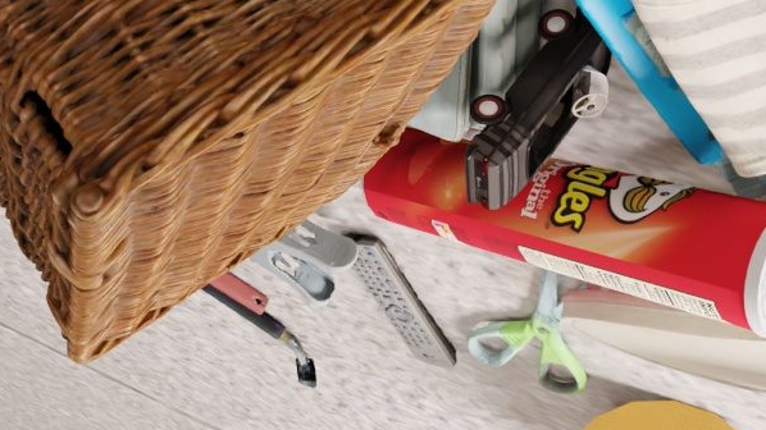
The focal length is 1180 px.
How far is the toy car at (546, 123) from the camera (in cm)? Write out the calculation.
Endpoints: (466, 191), (608, 49)
Physical size ~ 8.0 cm
Apparent size = sqrt((608 - 466)**2 + (191 - 49)**2) = 201 px
Depth = focal length * physical size / apparent size = 1180 * 8.0 / 201 = 47.0 cm
